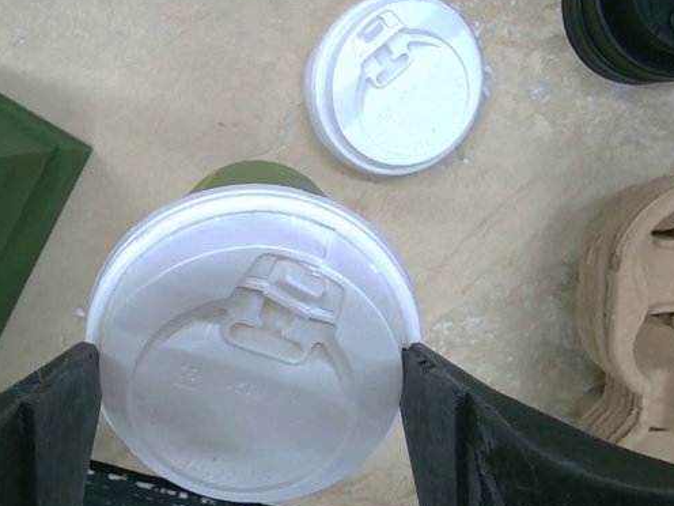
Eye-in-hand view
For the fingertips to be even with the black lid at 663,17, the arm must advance 18.3 cm.
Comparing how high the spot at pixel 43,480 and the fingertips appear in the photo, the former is lower.
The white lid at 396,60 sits 20.2 cm from the gripper's fingertips.
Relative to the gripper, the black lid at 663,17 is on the right.
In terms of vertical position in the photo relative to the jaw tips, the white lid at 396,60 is further up.
